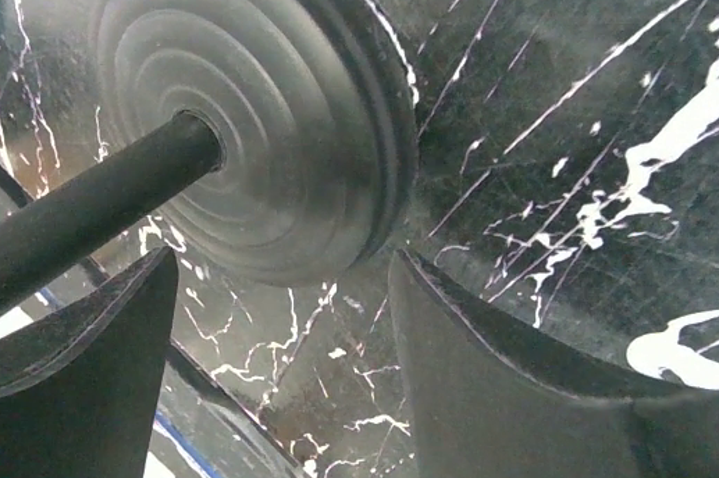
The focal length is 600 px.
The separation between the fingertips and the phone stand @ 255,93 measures 44 mm.
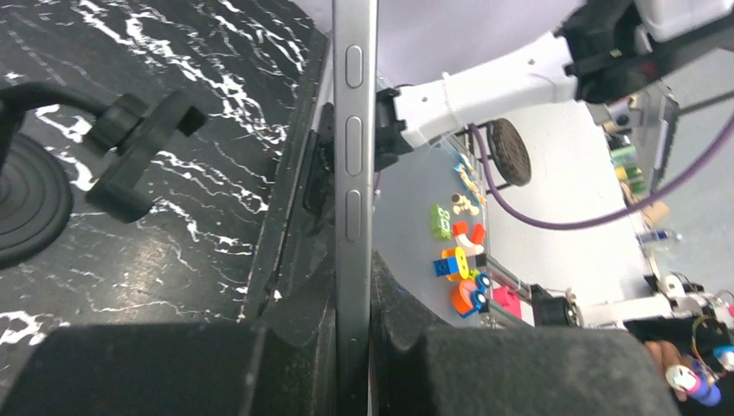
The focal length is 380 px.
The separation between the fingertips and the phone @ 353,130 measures 77 mm.
